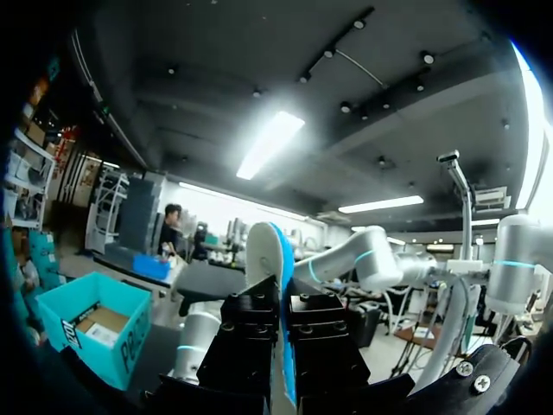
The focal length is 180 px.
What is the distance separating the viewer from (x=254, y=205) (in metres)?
5.237

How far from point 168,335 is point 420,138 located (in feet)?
10.921

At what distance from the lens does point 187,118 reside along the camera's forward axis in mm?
2689

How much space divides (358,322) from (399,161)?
2.693m

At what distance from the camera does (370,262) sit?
441mm

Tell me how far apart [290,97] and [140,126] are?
3362 mm

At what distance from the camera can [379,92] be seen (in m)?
1.610

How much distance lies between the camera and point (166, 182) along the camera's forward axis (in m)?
4.554

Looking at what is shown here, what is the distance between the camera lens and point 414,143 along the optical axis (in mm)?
2134

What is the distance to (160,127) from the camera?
3005mm

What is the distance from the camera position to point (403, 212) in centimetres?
456.4

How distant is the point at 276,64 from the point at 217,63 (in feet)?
2.480

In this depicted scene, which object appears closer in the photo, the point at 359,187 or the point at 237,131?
the point at 237,131

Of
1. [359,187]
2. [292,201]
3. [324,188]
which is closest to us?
[359,187]

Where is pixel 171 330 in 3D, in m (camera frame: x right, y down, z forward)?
(-0.453, 0.483, 0.530)

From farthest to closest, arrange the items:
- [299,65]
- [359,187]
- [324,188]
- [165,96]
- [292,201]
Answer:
1. [292,201]
2. [324,188]
3. [359,187]
4. [165,96]
5. [299,65]

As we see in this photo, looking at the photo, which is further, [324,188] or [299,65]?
[324,188]

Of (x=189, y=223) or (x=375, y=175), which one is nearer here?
(x=375, y=175)

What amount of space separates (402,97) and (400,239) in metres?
5.269

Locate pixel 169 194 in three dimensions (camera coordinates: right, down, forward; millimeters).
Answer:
(-3241, -514, 4557)

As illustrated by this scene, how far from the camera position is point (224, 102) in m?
2.291

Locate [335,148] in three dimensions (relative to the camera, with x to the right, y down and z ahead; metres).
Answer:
(0.803, -0.963, 2.535)

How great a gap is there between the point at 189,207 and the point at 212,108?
3091 mm
